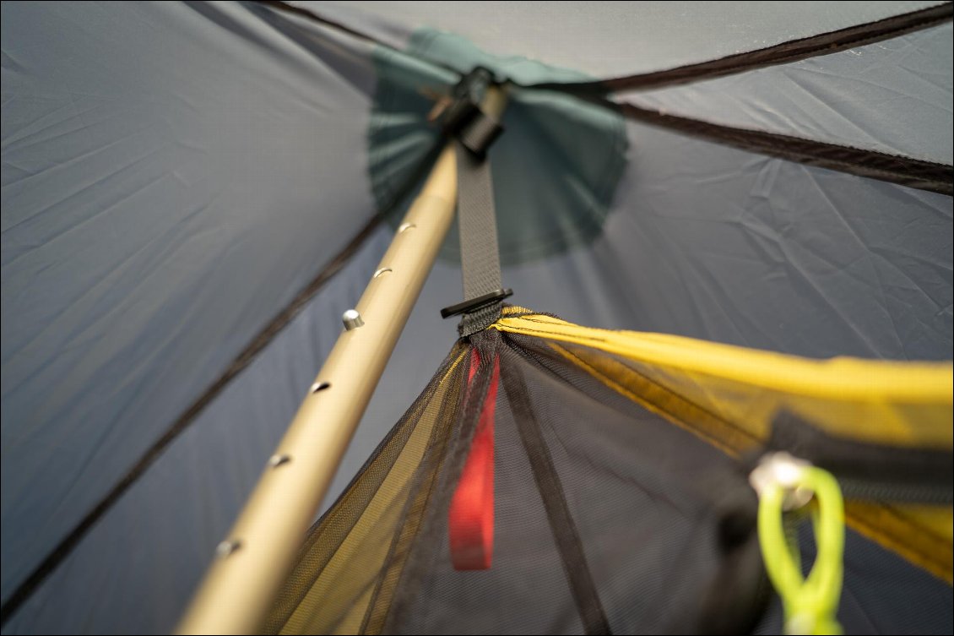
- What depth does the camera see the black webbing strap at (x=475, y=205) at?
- 450 mm
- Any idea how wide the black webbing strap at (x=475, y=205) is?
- 17 mm
